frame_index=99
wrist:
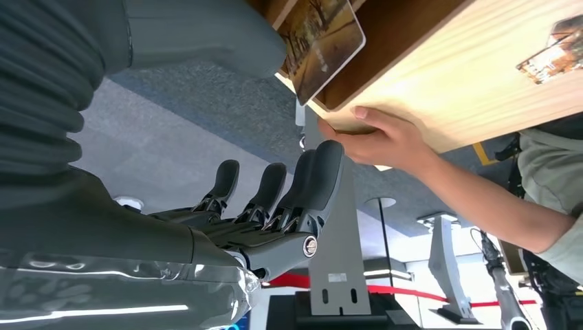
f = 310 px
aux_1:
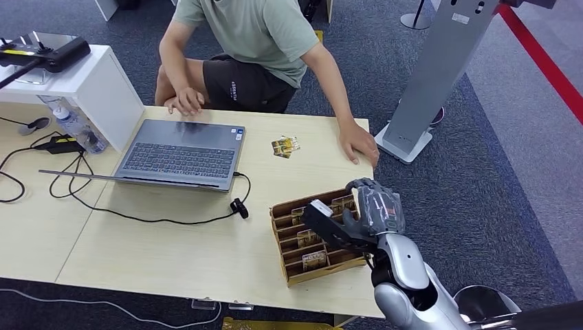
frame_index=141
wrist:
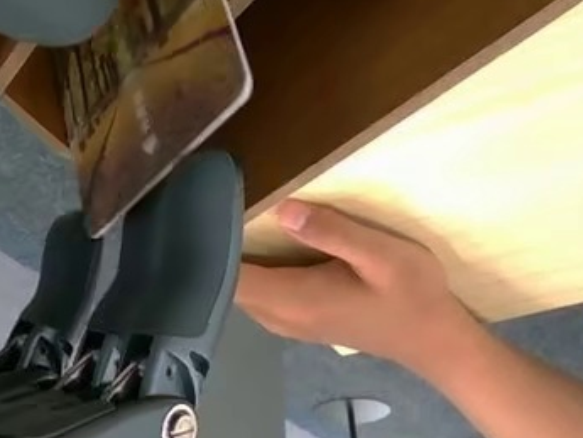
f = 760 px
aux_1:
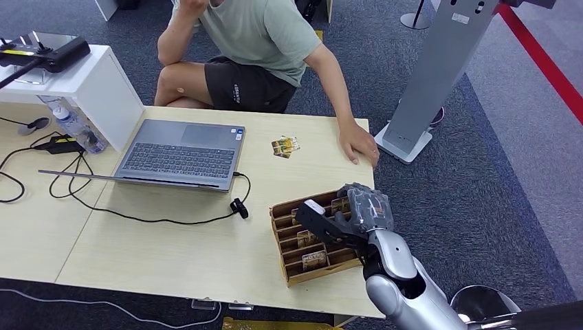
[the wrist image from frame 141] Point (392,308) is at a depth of 41 cm.
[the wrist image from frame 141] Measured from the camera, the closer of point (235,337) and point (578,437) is point (578,437).
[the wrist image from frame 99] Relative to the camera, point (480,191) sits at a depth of 43 cm.
